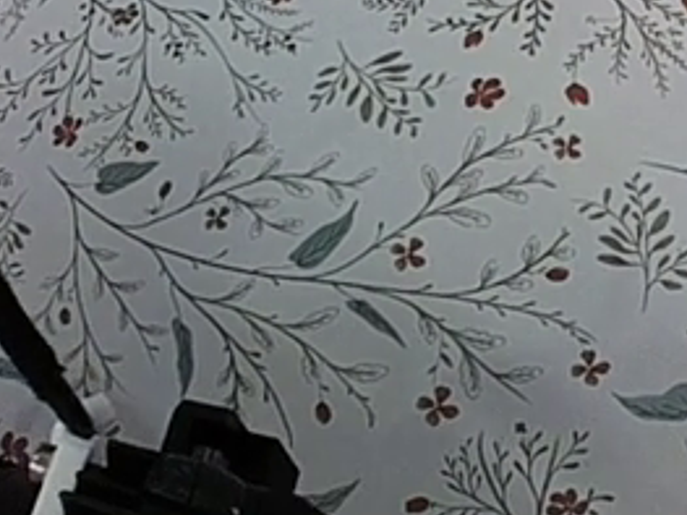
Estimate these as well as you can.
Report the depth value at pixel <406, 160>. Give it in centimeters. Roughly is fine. Roughly 36 centimeters
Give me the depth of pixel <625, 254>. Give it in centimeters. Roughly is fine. Roughly 31 centimeters
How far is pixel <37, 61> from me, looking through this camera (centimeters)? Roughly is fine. Roughly 46 centimeters
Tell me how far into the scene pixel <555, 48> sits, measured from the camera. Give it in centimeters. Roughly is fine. Roughly 37 centimeters
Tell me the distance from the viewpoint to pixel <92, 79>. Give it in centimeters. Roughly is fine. Roughly 44 centimeters
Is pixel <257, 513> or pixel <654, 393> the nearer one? Pixel <257, 513>
